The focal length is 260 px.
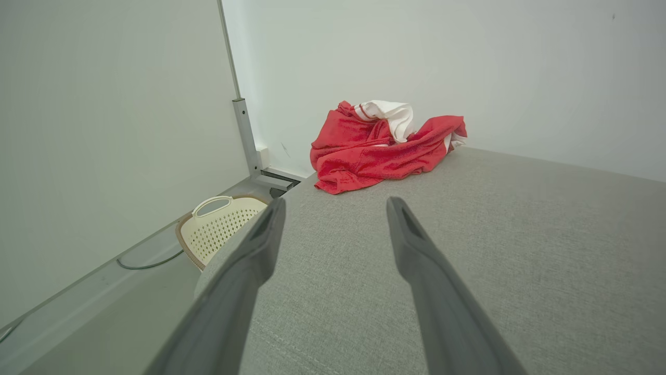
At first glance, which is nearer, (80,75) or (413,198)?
(413,198)

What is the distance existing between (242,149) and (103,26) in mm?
508

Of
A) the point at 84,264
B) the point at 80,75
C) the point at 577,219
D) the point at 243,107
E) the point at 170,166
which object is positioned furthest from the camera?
the point at 243,107

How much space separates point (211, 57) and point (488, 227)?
0.874m

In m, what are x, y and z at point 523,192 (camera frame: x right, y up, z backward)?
(0.255, 0.009, -0.329)

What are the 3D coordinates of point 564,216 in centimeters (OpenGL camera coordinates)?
(27.1, -2.0, -28.3)

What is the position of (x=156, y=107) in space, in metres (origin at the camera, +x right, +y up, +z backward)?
(-0.474, 0.247, -0.662)

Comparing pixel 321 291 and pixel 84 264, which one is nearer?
pixel 321 291

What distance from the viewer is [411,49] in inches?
24.56

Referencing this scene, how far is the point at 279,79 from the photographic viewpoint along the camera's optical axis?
0.876 m

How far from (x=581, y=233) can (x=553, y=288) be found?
0.303 ft

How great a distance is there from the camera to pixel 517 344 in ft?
0.623

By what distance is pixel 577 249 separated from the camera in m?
0.243

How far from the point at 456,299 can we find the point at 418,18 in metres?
0.714

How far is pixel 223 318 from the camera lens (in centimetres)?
6.1

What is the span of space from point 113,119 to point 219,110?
1.016 ft

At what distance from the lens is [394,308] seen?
0.227 metres

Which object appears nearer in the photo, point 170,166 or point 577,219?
point 577,219

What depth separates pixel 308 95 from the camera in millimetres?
840

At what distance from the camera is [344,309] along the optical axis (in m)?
0.233

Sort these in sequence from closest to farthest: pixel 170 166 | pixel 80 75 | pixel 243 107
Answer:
pixel 80 75, pixel 170 166, pixel 243 107

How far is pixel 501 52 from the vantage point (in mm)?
533

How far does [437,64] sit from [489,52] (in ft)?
0.368
